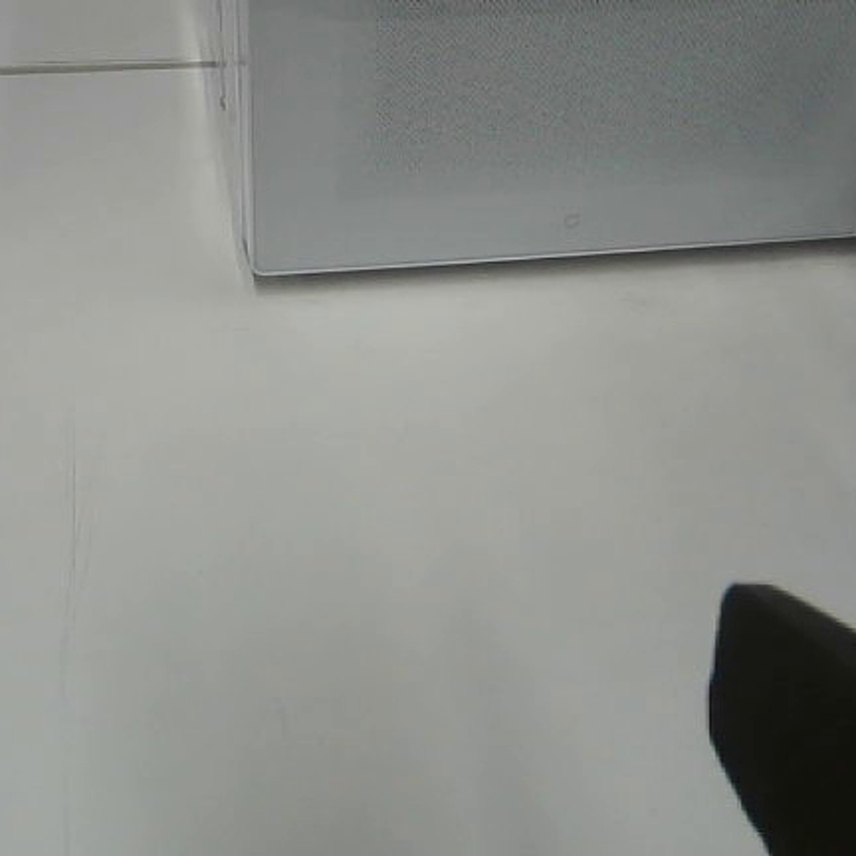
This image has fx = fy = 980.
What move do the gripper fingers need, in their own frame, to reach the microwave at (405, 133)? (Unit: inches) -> 1.7 inches to the right; 1.6 inches up; 14.8 inches forward
